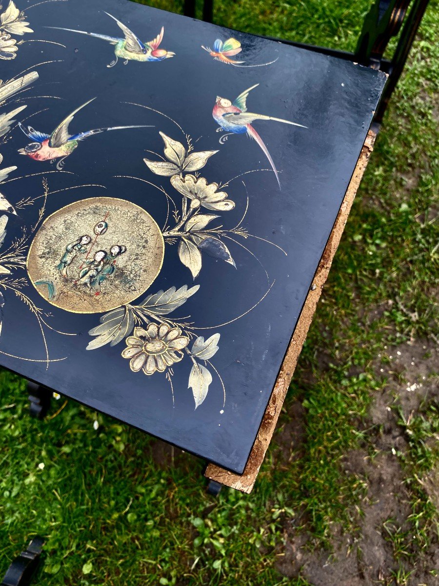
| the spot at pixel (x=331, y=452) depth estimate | 68 centimetres |
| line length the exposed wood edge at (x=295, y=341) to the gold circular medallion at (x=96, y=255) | 18 centimetres |
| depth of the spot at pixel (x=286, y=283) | 48 centimetres |
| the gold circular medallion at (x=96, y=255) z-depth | 49 centimetres |
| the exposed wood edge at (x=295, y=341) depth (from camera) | 53 centimetres |
